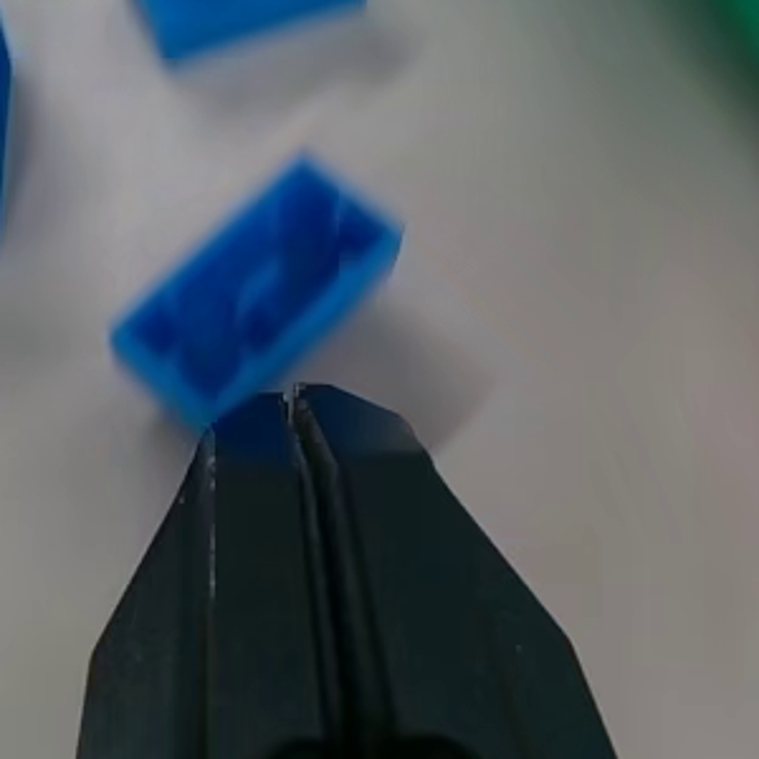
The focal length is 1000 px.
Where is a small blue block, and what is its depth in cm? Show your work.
Location: (261, 292)
Edge pixels: (149, 391), (366, 200)
Size in the image = √((366 - 149)² + (391 - 200)²) = 289 px
Real size ≈ 3.2 cm
Distance from the camera = focal length · real size / size in the image = 1000 · 3.2 / 289 = 11.1 cm
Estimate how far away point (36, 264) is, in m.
0.125
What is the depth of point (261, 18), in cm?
13.6
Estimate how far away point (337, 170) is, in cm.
13.0
